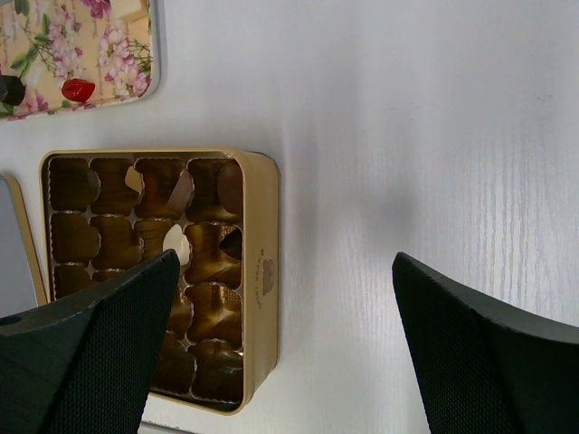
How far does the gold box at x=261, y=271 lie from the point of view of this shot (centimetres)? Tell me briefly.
About 24.4 cm from the camera.

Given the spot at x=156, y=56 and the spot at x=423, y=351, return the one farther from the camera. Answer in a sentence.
The spot at x=156, y=56 is more distant.

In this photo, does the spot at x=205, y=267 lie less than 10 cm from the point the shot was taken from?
No.

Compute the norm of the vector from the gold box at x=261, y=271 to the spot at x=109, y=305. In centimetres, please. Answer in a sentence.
The distance is about 15.4 cm.

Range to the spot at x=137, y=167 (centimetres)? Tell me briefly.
24.8 cm, roughly.

